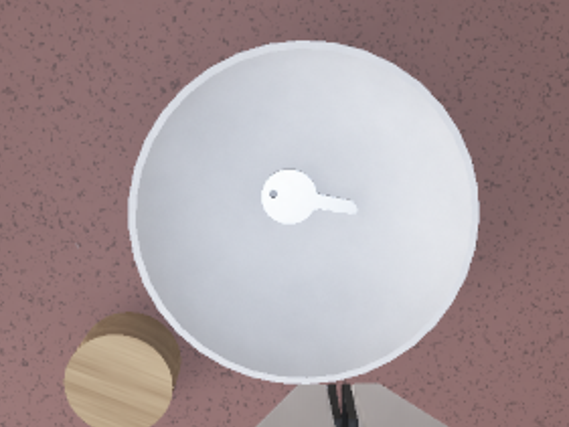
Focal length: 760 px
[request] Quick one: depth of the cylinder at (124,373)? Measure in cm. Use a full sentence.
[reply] The cylinder at (124,373) has a depth from the camera of 33.7 cm.
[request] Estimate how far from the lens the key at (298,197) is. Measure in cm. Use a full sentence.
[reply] The camera is separated from the key at (298,197) by 34.6 cm.
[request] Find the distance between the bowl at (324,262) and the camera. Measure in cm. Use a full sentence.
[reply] The bowl at (324,262) lies at roughly 35.5 cm from the camera.
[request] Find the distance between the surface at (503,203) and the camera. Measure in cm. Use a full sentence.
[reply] In this image, the depth of the surface at (503,203) is roughly 35.5 cm.
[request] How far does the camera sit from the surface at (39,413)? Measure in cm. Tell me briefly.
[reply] The scene depth at the surface at (39,413) is 37.4 cm.
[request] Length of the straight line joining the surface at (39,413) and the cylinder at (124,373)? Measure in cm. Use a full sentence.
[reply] The actual distance between the surface at (39,413) and the cylinder at (124,373) is close to 6.9 cm.
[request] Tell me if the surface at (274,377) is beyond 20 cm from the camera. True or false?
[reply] True.
